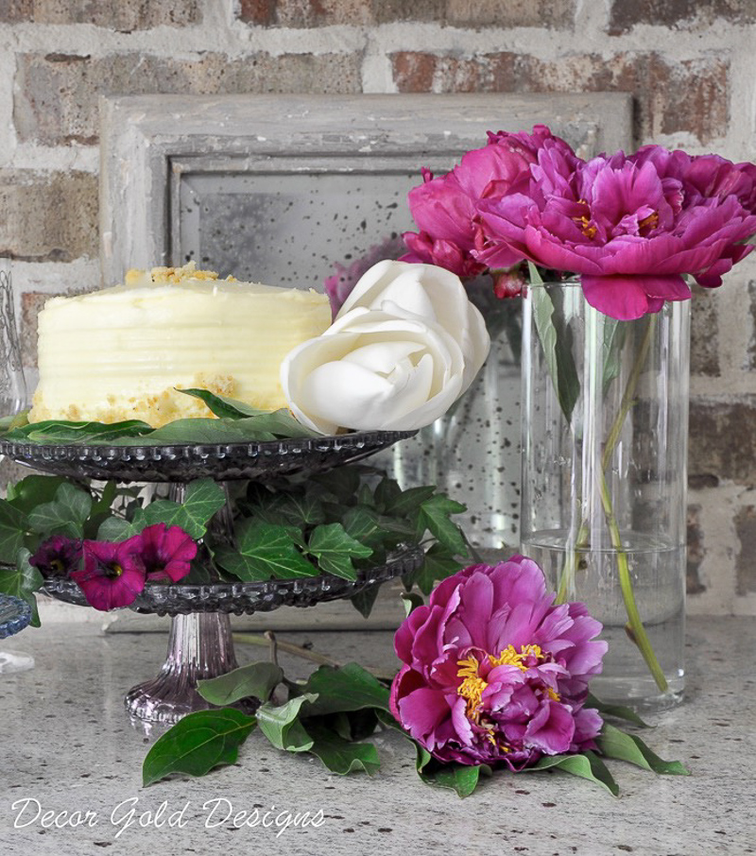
The actual distance between the red brick at (x=139, y=73) and the dark glass tier at (x=249, y=592) is close to 0.52 m.
Relative to the camera, the red brick at (x=139, y=73) sits at a depth of 1.28 m.
The white buttercream cake at (x=168, y=345) and the green stem at (x=612, y=522) sit about 0.32 m from each other.
The Euclidean distance from the surface at (x=741, y=406) to the clear glass vase at (x=611, y=479) measures 0.28 m.
From the lens, the dark glass tier at (x=249, y=592) is about 0.95 m away.
Taking the green stem at (x=612, y=522) as the reference, the surface at (x=741, y=406) is farther away by 0.24 m.
